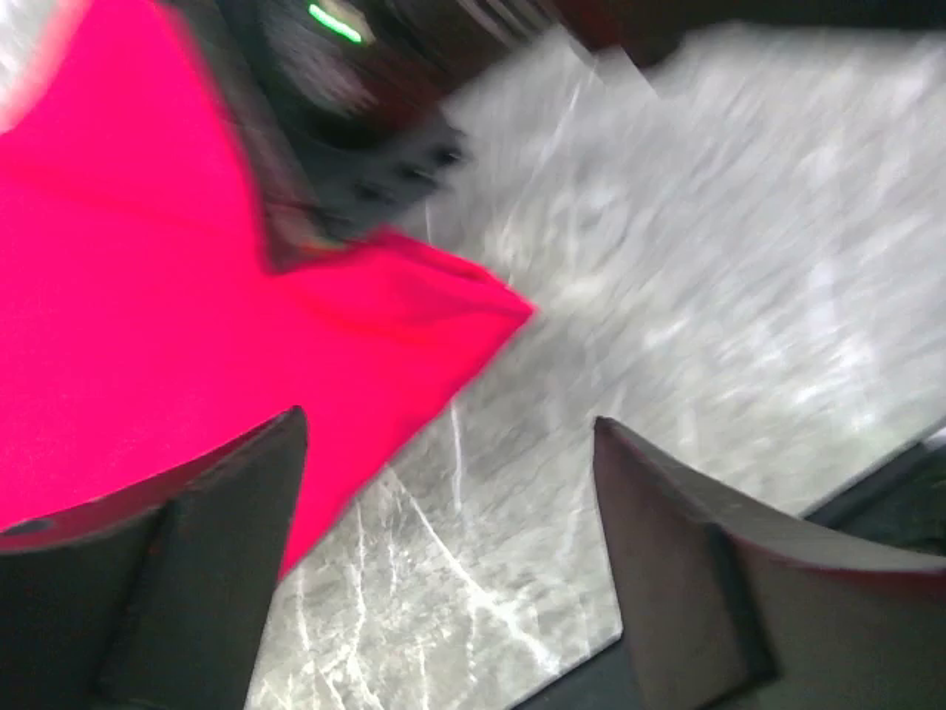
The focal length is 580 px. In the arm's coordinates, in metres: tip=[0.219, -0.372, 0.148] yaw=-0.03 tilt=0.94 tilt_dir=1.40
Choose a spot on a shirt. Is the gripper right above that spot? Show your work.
Shirt: at (135, 340)
Spot straight below the gripper: (406, 406)
Gap right in the picture ≈ -0.119 m
Gap up in the picture ≈ 0.028 m
Picture right, in the arm's axes = (cos(yaw), sin(yaw)) = (cos(-0.03), sin(-0.03)) = (1.000, -0.030)
Picture up, in the arm's axes = (-sin(yaw), cos(yaw)) = (0.030, 1.000)
Move = gap right × picture right + gap up × picture up = -0.119 × (1.000, -0.030) + 0.028 × (0.030, 1.000) = (-0.118, 0.032) m
New position = tip + move = (0.219, -0.372) + (-0.118, 0.032) = (0.101, -0.340) m
Distance to move = √((-0.118)² + 0.032²) = 0.122 m
Lined up (within 0.02 m)? 0.122 ≥ 0.02, so no
